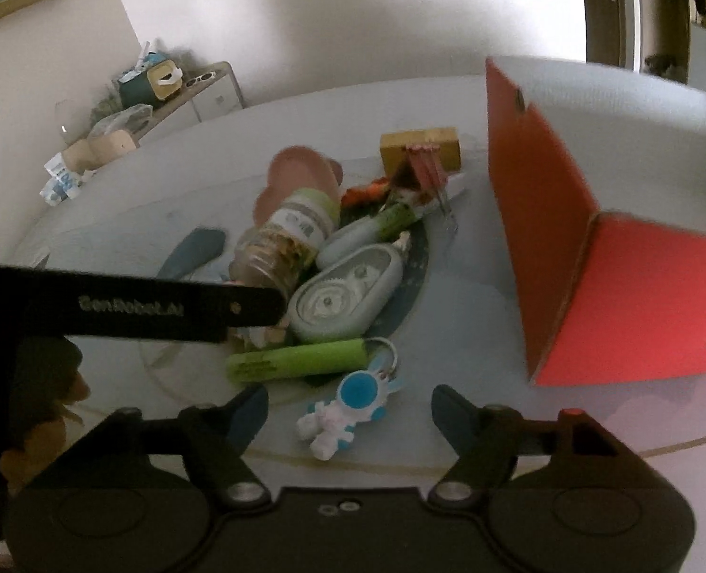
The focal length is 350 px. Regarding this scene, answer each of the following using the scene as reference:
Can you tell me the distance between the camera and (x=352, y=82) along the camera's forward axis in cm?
103.8

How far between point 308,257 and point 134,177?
0.477 m

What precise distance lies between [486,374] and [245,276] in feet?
0.483

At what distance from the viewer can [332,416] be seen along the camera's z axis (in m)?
0.155

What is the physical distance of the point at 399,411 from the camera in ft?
0.568

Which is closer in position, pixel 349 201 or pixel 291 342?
pixel 291 342

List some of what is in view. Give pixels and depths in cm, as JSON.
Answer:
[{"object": "astronaut keychain", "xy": [344, 411], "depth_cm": 15.6}]

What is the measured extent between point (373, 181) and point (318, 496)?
262mm

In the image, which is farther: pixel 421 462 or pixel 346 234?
pixel 346 234

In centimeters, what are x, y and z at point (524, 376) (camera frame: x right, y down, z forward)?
(9.2, 4.7, 17.0)

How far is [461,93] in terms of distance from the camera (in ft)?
1.437

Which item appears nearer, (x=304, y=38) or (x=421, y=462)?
(x=421, y=462)

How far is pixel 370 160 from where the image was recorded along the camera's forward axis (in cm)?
34.2

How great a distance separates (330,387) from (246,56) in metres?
1.192

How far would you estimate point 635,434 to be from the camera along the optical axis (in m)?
0.131

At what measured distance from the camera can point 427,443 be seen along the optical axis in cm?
16.0

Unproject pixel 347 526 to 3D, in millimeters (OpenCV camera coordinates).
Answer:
(-1, 37, 46)

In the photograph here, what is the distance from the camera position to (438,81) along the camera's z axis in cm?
48.7
